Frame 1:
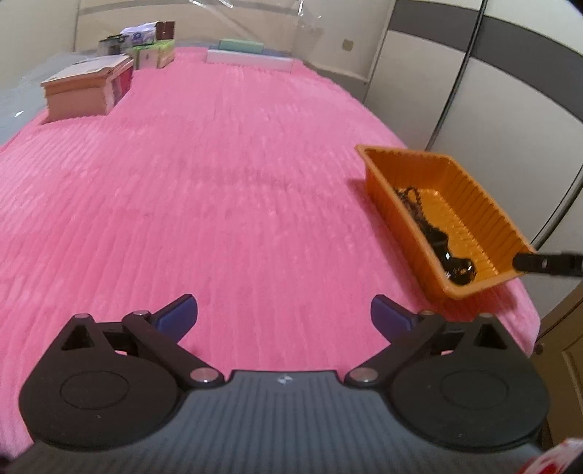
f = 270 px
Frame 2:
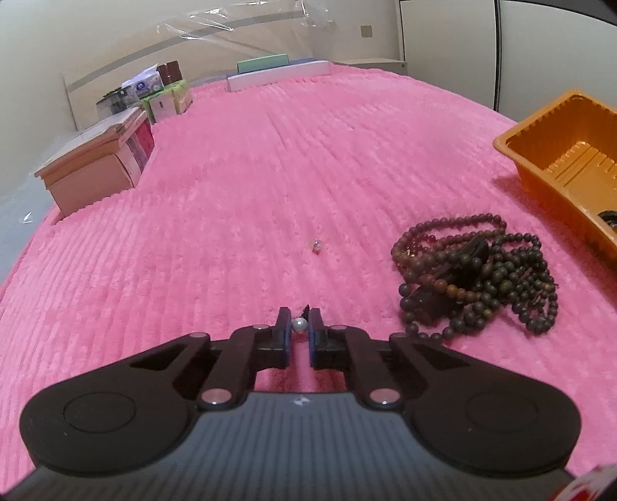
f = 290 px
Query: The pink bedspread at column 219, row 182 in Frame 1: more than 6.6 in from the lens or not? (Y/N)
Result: Y
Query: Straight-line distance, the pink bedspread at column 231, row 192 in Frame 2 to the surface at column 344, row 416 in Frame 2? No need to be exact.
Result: ~11 in
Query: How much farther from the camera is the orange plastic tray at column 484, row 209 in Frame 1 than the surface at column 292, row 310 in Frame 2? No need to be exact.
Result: 6 in
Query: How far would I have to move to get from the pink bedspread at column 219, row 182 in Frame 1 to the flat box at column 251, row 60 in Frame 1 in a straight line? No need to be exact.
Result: ~34 in
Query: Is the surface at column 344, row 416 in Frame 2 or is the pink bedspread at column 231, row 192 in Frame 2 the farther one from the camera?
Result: the pink bedspread at column 231, row 192 in Frame 2
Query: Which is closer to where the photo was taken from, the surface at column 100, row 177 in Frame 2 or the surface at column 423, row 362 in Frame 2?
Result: the surface at column 423, row 362 in Frame 2
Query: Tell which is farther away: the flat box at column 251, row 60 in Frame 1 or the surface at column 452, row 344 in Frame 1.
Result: the flat box at column 251, row 60 in Frame 1
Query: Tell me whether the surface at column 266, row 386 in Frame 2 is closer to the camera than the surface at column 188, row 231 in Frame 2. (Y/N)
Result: Y
